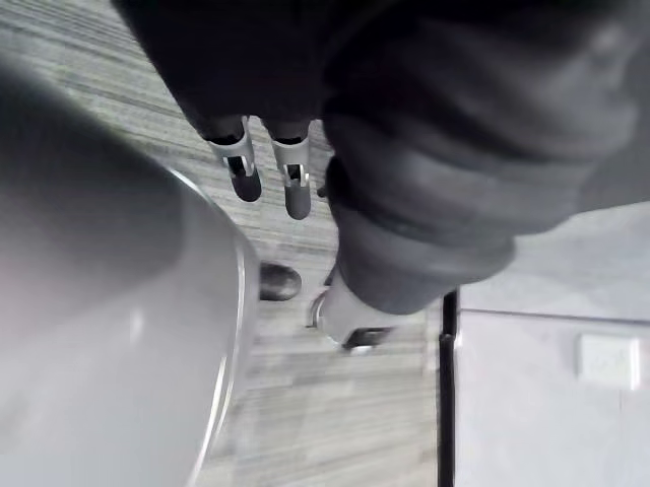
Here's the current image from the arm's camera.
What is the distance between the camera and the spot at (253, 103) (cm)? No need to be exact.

I'd say 8 centimeters.

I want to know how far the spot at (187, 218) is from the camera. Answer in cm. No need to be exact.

Around 13 centimeters.

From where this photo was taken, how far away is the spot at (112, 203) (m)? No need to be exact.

It's roughly 0.11 meters from the lens.

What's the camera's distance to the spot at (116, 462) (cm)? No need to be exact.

Around 10 centimeters.

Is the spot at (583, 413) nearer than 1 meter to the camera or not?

Yes

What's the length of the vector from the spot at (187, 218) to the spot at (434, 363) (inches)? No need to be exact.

Around 33 inches.

